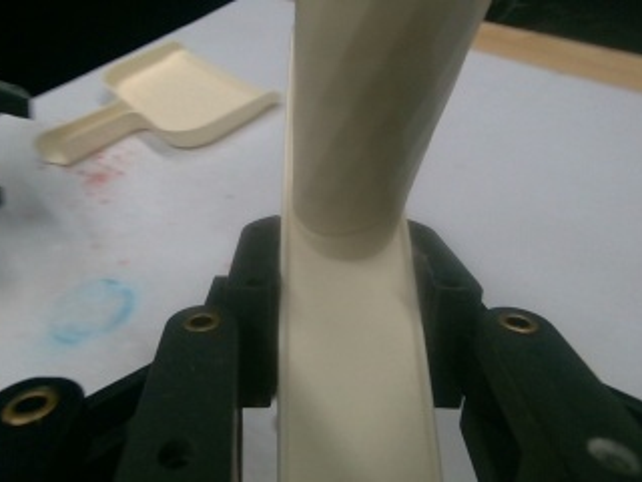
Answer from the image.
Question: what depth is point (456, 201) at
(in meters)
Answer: 0.286 meters

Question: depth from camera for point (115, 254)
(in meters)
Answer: 0.281 meters

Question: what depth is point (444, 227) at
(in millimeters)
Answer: 272 millimeters

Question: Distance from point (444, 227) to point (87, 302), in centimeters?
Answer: 22.2 centimeters

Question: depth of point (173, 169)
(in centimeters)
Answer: 33.5 centimeters

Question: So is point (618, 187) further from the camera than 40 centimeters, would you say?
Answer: nope

